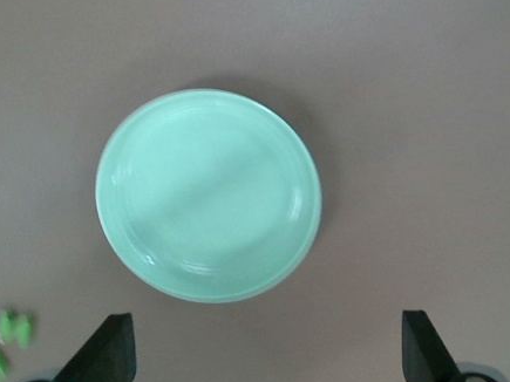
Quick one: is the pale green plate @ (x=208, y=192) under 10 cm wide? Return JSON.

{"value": false}

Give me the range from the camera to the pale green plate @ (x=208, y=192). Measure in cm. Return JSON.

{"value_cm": 42.4}

